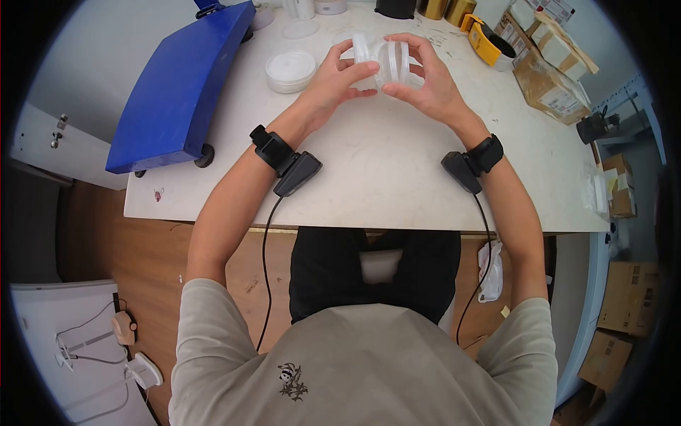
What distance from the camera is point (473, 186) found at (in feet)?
0.893

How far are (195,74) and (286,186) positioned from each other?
25.9cm

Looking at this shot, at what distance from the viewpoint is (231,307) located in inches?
9.56

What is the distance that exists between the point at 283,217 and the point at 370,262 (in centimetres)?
38.4

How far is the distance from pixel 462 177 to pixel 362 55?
0.700ft

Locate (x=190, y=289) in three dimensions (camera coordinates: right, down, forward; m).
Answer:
(-0.191, 0.089, 0.221)

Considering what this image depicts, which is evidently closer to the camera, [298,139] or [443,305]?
[298,139]

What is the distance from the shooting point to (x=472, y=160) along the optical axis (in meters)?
0.258

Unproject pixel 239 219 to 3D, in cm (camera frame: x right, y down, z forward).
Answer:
(-13.4, -0.1, 26.9)

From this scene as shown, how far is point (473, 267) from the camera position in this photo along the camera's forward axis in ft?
3.134

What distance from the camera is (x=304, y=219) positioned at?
1.021ft

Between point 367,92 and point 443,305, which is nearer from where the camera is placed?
point 367,92

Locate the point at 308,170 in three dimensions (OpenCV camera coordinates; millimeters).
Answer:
(-40, -65, 275)

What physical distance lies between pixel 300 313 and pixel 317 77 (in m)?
0.526

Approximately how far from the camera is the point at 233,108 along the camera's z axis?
1.101 ft

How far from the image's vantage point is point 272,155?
254 millimetres

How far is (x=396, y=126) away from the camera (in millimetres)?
317

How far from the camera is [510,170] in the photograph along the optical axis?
23.2 cm

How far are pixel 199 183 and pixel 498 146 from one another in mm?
481

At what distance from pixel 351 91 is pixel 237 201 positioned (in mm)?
228
